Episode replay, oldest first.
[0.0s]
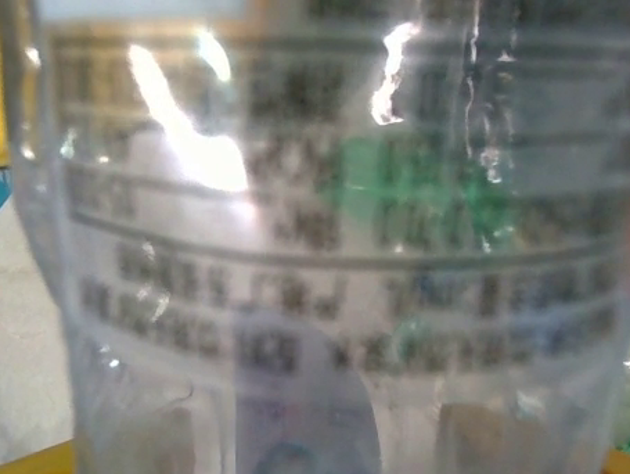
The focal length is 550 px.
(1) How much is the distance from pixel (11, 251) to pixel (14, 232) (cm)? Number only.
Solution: 2.2
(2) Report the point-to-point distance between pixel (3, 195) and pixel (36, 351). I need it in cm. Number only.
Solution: 23.5
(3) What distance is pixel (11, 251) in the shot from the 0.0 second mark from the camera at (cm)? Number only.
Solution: 56.1
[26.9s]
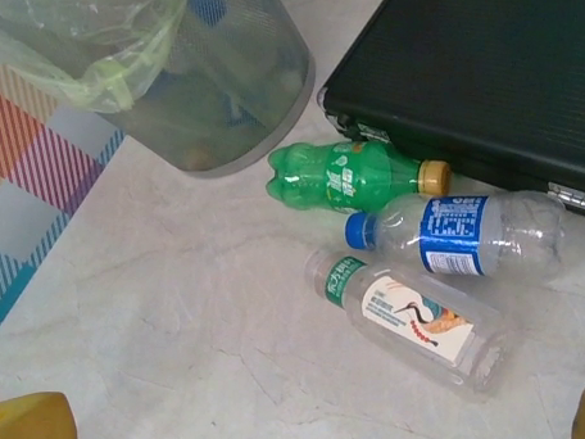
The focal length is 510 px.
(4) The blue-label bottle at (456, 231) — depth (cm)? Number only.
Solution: 33.4
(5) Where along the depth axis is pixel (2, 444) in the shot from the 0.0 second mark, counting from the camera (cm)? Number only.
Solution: 48.9
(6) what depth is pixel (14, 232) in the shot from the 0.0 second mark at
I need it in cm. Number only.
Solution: 56.8
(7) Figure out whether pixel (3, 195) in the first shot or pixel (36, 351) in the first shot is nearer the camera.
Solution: pixel (36, 351) in the first shot
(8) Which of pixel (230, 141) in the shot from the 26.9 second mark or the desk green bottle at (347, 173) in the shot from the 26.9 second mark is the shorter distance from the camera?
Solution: desk green bottle at (347, 173) in the shot from the 26.9 second mark
